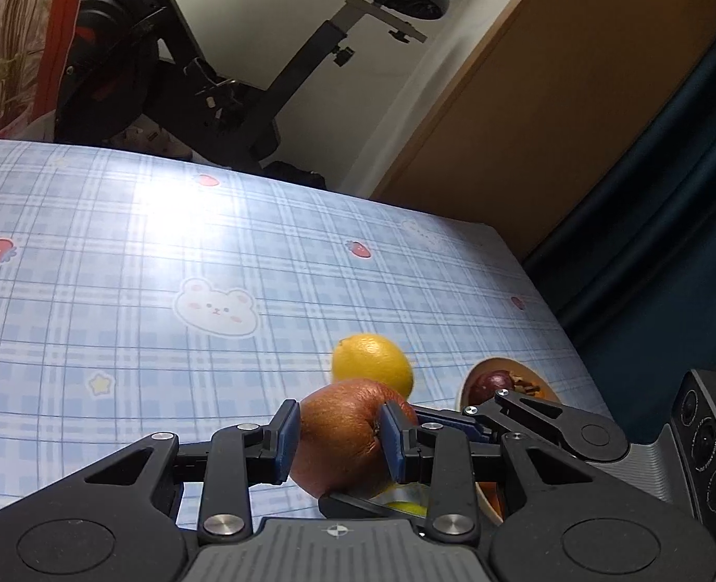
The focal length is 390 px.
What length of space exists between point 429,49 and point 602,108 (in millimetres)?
645

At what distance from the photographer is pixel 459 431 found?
100 millimetres

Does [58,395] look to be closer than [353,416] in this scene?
No

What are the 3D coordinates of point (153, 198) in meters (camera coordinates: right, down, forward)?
(-0.190, -0.089, 0.325)

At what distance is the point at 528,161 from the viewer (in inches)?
24.44

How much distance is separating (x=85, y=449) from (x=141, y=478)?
16.0cm

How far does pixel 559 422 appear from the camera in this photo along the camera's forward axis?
0.597 ft

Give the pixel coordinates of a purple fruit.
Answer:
(489,384)

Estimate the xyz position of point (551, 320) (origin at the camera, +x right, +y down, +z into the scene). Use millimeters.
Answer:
(316, 43, 584)

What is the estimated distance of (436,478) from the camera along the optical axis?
75mm

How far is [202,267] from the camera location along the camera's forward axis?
0.303 meters

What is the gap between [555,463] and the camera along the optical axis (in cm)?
7.8

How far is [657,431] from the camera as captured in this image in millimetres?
472

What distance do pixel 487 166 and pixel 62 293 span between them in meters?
0.642

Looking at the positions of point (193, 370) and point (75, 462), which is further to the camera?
point (193, 370)

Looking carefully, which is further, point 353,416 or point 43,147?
point 43,147

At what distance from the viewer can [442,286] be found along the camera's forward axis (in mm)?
469

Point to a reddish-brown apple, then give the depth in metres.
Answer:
(341,434), 0.146 metres

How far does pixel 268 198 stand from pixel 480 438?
0.333m
